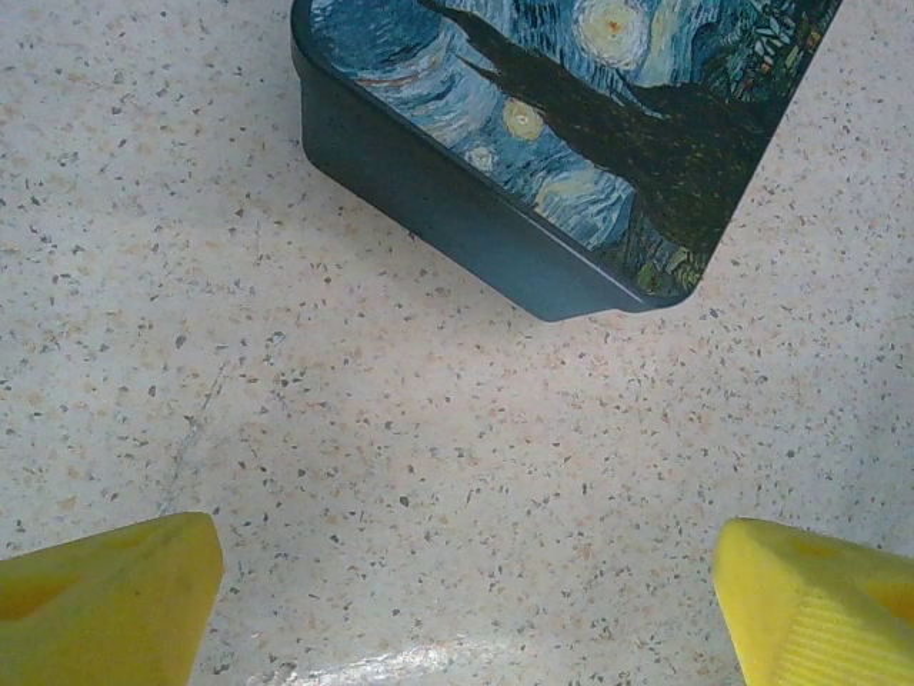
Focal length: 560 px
1. how much to move the arm left or right and up or down so it lines up with the tin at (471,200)
Give it in cm. Roughly is fine. Just the number. Use signs: + is left and down.
[+0, -4]
2. How far off is the tin from whoever took this picture (cm)? Roughly is fine. Just the number.
15
